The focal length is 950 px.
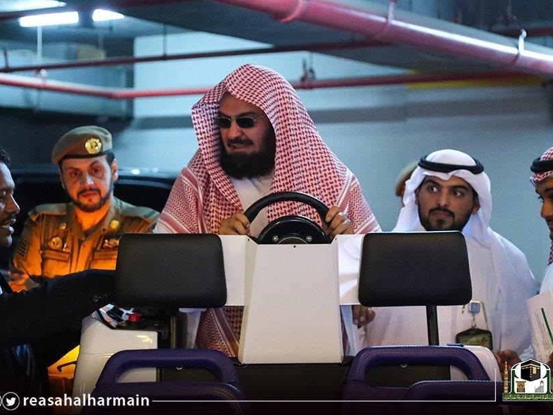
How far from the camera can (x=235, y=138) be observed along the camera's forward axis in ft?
10.0

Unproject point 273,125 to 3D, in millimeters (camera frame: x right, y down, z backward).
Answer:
(-9, -270, -3114)

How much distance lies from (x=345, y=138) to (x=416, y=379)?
27.6 ft

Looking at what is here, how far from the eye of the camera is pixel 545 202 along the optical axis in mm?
3151

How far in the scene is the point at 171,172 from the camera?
19.0ft

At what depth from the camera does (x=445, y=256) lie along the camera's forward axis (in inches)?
96.2

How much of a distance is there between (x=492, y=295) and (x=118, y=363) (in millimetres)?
1818

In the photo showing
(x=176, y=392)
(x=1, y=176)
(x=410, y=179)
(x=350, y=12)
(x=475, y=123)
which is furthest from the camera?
(x=475, y=123)

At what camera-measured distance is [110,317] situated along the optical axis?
8.53ft

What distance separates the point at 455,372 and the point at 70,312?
3.25ft

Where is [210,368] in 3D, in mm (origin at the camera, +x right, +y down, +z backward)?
(-166, 401, -2356)

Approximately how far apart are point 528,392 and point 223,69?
9.38m

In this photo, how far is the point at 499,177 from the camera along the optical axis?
9610 mm

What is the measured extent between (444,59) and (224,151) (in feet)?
18.5

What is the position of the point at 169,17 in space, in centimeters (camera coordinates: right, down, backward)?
(-76, -135, -673)

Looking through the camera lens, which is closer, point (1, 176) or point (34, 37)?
point (1, 176)

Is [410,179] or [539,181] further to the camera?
[410,179]

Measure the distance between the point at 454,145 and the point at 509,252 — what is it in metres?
6.25

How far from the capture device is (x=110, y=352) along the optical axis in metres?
2.51

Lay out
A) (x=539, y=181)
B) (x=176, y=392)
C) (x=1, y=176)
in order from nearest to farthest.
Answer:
1. (x=176, y=392)
2. (x=1, y=176)
3. (x=539, y=181)

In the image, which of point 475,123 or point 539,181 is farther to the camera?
point 475,123

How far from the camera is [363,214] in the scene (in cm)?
319

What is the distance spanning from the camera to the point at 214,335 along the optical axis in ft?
9.74
